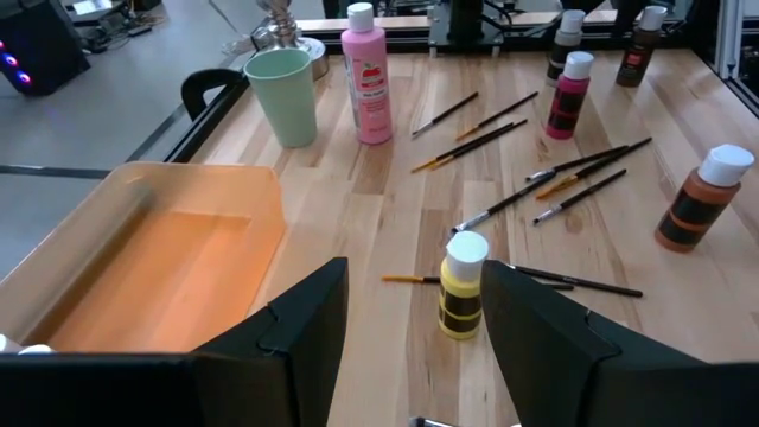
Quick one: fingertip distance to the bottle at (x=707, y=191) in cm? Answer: 31.9 centimetres
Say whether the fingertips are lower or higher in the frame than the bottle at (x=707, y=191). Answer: Lower
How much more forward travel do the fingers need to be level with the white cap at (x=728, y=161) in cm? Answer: 18.8 centimetres
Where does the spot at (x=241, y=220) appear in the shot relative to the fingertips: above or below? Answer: Above
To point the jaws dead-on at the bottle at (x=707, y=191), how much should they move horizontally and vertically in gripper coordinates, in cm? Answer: Right 24.9 centimetres / down 2.9 centimetres
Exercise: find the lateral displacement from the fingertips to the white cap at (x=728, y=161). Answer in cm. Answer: Right 25.0 centimetres
